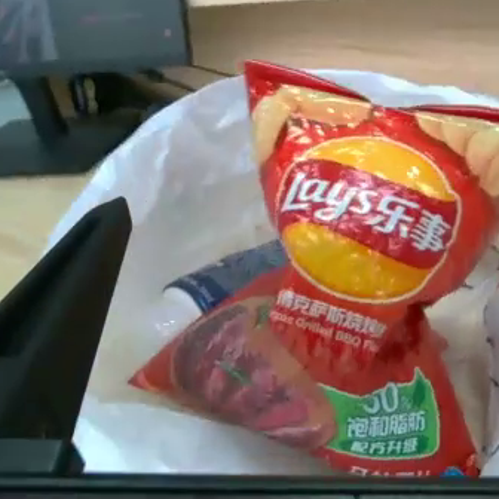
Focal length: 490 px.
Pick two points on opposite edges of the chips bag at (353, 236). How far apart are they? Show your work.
Actual size ≈ 14.1 cm
Edges: (298, 446), (388, 109)
Apparent size = √((388 − 298)² + (446 − 109)²) = 349 px
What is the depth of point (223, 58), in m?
0.645
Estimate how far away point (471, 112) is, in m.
0.218
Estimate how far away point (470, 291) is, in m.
0.316
